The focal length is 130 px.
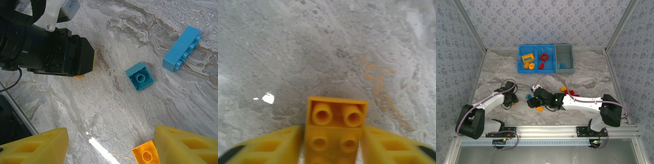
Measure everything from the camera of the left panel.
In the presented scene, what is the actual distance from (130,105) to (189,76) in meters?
0.102

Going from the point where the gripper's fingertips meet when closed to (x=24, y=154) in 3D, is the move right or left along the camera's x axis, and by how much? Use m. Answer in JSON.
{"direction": "left", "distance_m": 0.039}

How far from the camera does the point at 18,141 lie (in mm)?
71

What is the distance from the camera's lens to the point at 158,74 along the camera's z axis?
0.729 feet

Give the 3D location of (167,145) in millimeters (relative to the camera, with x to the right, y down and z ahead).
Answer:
(32, 35, 73)

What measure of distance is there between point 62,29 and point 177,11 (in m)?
0.209

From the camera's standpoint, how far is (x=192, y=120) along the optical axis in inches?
7.40

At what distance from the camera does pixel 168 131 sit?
0.078m

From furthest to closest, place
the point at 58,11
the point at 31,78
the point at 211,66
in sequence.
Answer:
the point at 31,78 → the point at 211,66 → the point at 58,11

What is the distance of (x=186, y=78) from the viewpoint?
0.677 feet

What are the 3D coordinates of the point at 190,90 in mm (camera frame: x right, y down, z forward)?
(123, 12, 199)

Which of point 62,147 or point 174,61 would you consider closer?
point 62,147

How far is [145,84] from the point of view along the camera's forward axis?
21.4 cm

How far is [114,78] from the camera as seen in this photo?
247mm

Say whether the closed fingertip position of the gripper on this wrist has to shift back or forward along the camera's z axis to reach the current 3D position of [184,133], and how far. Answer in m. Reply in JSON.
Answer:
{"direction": "back", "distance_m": 0.018}

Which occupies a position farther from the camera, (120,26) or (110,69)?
(120,26)

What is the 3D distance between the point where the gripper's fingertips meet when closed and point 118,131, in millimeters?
133

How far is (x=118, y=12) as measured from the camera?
0.942 ft

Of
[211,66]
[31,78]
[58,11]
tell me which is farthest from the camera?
[31,78]

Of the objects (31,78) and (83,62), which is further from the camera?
(31,78)

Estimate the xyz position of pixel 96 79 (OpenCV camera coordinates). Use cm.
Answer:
(-2.6, -0.6, 25.9)

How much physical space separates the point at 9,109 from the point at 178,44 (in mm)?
365

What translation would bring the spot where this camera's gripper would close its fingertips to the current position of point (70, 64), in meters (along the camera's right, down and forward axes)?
(-0.054, -0.060, 0.088)

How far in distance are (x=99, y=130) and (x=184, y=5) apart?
0.891 feet

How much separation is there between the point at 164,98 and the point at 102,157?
13.7cm

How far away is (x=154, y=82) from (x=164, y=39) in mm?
80

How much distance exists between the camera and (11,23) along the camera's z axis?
131 mm
